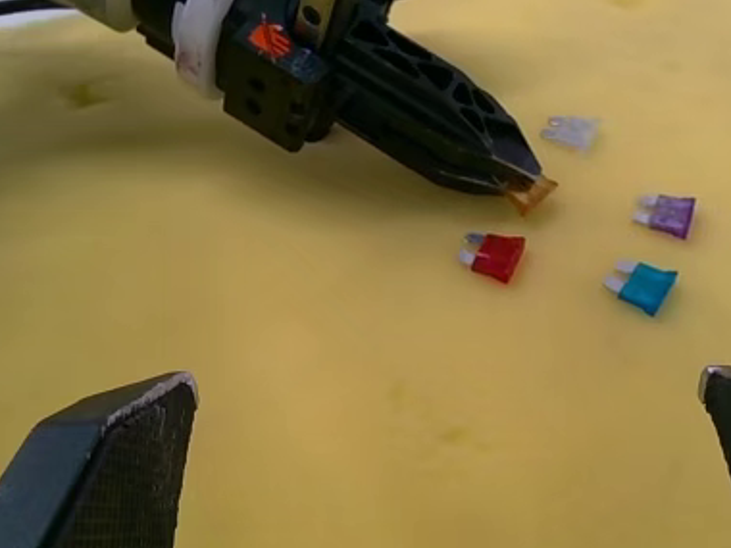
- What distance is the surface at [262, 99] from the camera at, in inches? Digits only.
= 9.9
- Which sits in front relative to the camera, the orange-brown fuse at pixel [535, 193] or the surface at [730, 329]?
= surface at [730, 329]
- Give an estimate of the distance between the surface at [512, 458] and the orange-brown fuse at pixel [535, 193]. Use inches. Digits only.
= 4.1
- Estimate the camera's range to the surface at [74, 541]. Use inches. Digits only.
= 2.5
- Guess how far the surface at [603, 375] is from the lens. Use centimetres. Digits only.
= 21.0
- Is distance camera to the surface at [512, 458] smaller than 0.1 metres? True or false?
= false
